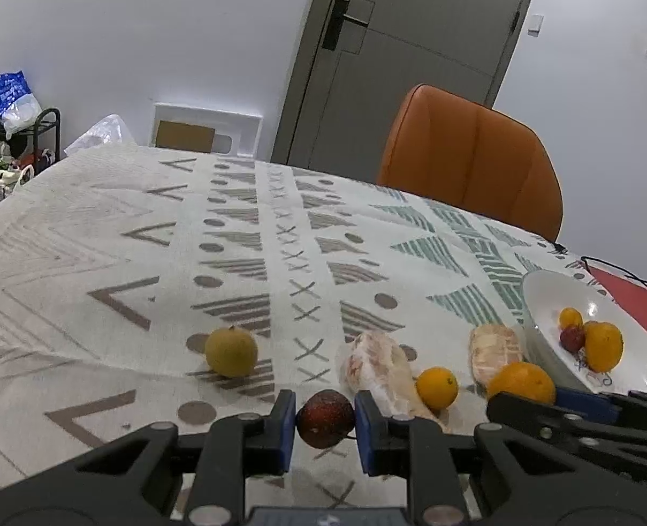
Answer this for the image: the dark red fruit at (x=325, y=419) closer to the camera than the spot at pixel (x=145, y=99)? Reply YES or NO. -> YES.
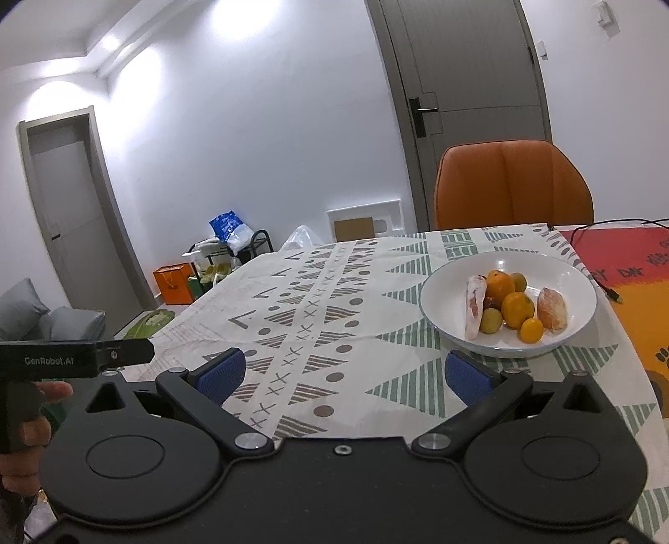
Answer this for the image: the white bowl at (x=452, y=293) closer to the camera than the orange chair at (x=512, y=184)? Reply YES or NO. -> YES.
